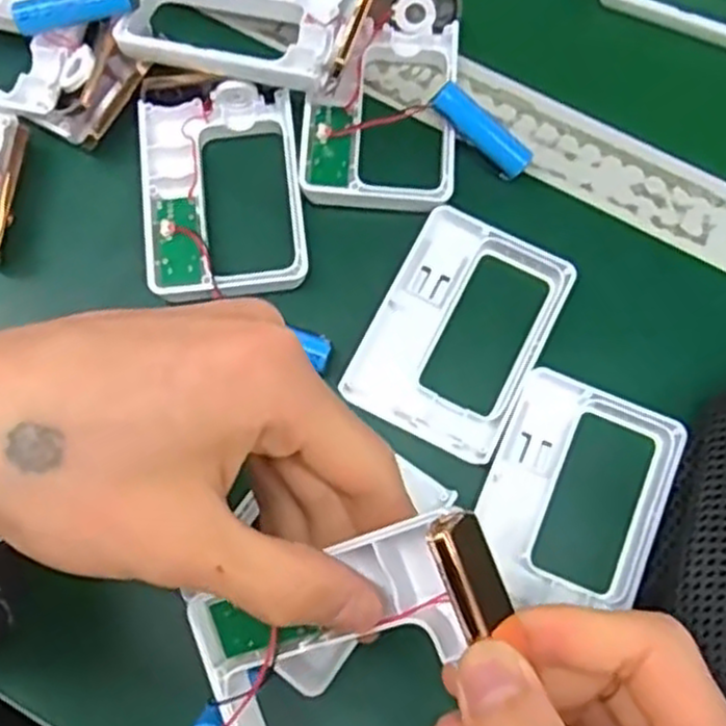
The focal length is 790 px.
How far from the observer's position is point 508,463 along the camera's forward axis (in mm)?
322

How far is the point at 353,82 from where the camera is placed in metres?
0.358

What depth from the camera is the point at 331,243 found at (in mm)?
354

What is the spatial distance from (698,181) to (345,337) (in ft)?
0.595

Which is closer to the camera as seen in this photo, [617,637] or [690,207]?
[617,637]

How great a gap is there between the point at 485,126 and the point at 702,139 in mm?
242

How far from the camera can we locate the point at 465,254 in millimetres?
344

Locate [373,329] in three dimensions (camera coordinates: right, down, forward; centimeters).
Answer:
(0.5, -1.4, 33.3)

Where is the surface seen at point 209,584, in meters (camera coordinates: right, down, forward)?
(-0.037, 0.054, 0.192)

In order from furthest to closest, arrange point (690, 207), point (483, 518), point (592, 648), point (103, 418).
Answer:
point (690, 207) → point (483, 518) → point (592, 648) → point (103, 418)

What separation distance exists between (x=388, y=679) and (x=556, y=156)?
23.9cm

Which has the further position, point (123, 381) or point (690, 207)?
point (690, 207)

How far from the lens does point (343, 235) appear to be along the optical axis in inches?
13.96

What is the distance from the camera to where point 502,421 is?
12.75 inches

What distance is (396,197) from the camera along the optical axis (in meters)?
0.346

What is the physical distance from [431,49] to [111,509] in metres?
0.277

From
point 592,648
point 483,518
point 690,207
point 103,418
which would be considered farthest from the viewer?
point 690,207

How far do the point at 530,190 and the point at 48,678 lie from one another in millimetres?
291

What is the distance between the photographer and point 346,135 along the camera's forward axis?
354mm

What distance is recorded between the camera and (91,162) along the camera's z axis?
1.178ft

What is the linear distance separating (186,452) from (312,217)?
19.1 cm

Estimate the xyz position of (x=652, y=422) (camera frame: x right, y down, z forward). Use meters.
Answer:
(0.118, 0.024, 0.321)
